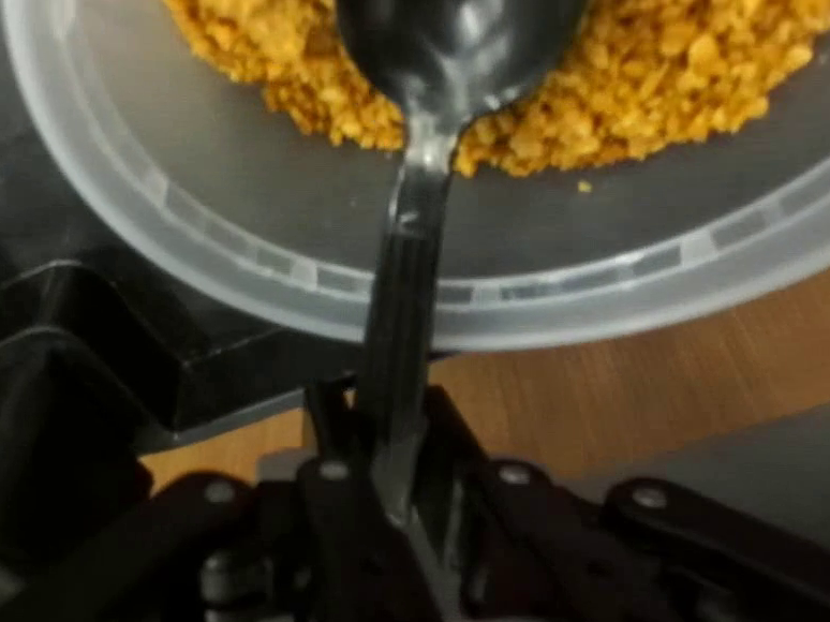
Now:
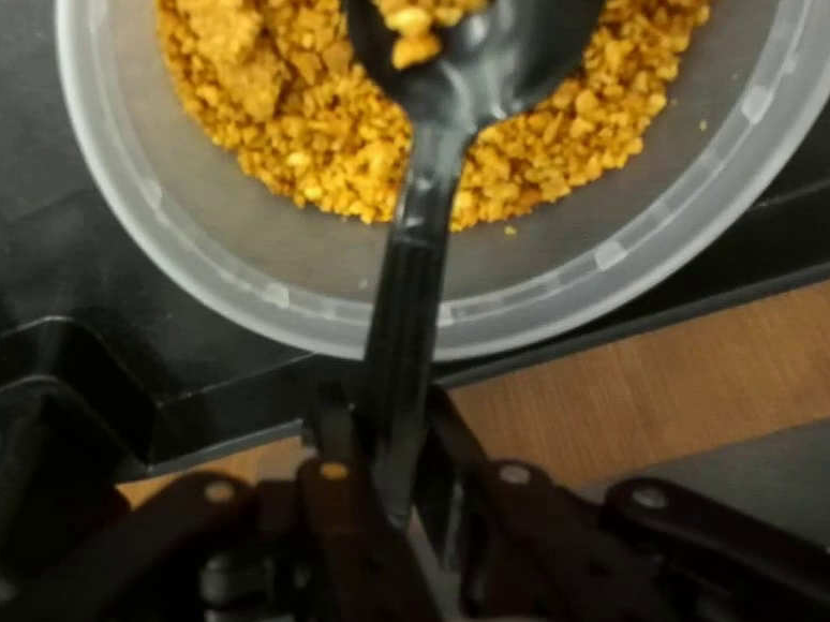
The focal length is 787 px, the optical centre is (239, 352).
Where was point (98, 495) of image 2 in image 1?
[117, 465]
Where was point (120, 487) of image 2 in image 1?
[142, 459]
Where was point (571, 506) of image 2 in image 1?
on the gripper
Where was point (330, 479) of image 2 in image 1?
on the gripper
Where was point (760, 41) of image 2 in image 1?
out of view
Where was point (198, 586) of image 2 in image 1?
on the gripper
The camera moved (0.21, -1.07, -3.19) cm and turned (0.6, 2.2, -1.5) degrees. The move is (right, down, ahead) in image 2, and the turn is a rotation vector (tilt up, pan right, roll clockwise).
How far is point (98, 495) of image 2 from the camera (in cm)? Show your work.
Same point in image 1: (117, 465)
Lens distortion: small
With the camera's turn undone = (117, 465) rotated by (-0.6, -2.2, 1.5) degrees = (83, 471)
Shift in y = 471 − 495 = -24 px
Pixels from centre = 471 − 352 = 119 px
Depth = (focal length × move down − pixels from centre × move ahead) / shift = (787 × (-1.07) − 119 × (-3.19)) / (-24) = (-842.09 − (-379.61)) / (-24) = -462.48 / (-24) = 19.3 cm
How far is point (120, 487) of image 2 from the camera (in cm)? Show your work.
Same point in image 1: (142, 459)
Lens distortion: small
With the camera's turn undone = (142, 459) rotated by (-0.6, -2.2, 1.5) degrees = (108, 465)
Shift in y = 465 − 487 = -22 px
Pixels from centre = 465 − 352 = 113 px
Depth = (focal length × move down − pixels from centre × move ahead) / shift = (787 × (-1.07) − 113 × (-3.19)) / (-22) = (-842.09 − (-360.47)) / (-22) = -481.62 / (-22) = 21.9 cm
